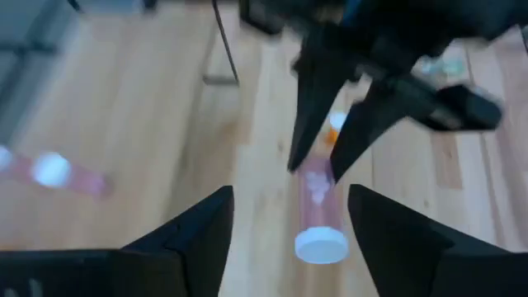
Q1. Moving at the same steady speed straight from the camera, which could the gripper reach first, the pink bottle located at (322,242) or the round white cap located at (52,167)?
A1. The pink bottle.

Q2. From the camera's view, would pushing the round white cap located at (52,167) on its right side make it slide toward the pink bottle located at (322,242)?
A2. No.

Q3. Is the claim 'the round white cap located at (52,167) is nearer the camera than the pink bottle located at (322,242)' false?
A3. Yes.

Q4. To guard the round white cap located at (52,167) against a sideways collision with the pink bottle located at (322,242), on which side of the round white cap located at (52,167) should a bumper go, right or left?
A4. Right.

